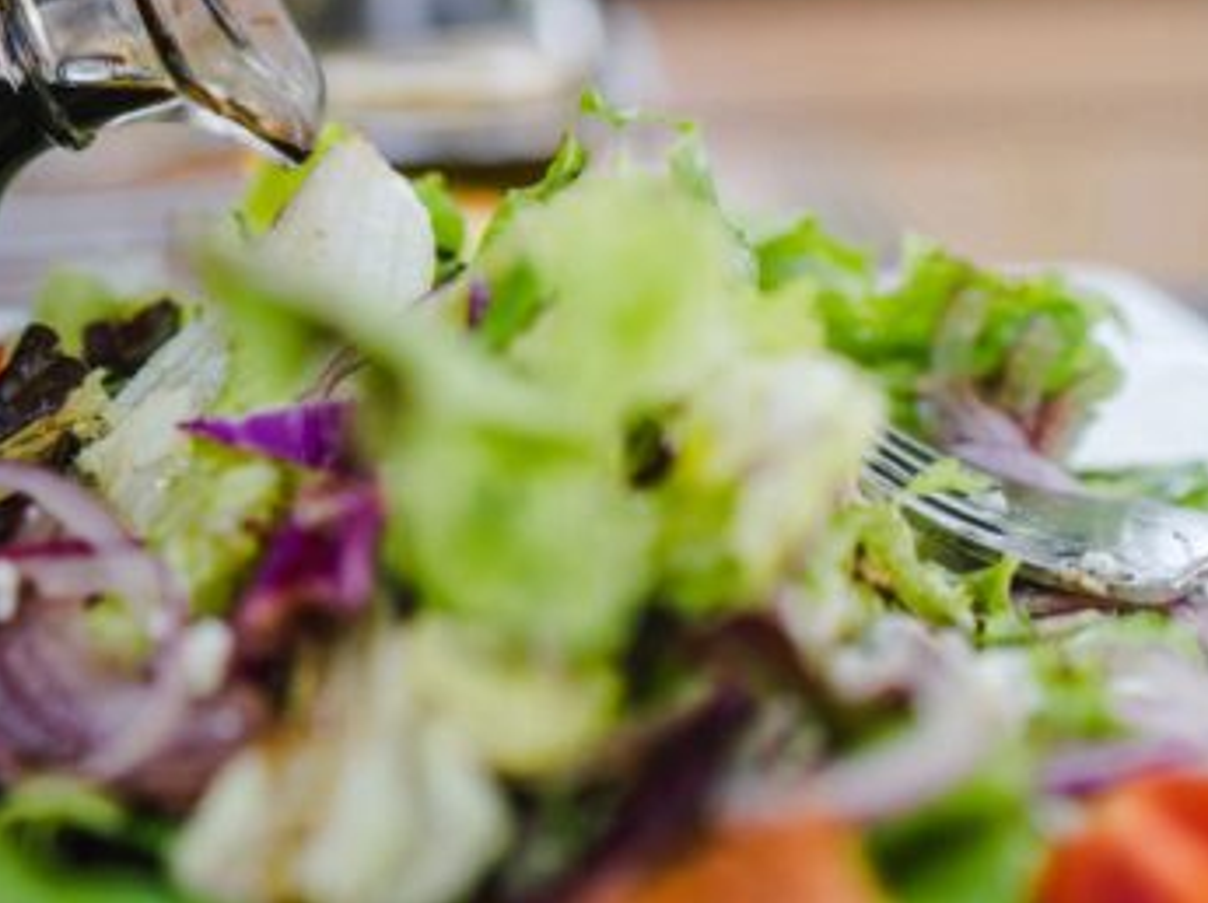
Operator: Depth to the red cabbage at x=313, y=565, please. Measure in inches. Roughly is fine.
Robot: roughly 17 inches
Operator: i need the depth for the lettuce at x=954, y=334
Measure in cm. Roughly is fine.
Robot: roughly 60 centimeters
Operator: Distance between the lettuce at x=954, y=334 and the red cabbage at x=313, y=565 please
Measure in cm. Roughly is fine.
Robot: roughly 20 centimeters
